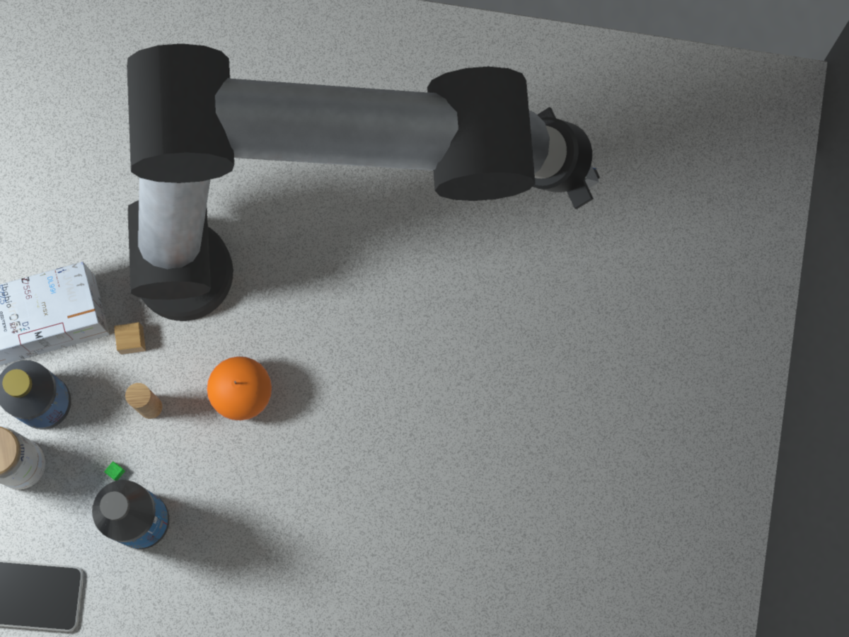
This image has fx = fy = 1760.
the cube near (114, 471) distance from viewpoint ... 207 cm
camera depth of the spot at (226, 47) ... 219 cm
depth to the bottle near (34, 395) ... 198 cm
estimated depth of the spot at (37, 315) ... 205 cm
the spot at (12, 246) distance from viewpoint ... 214 cm
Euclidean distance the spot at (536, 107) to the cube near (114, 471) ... 67 cm
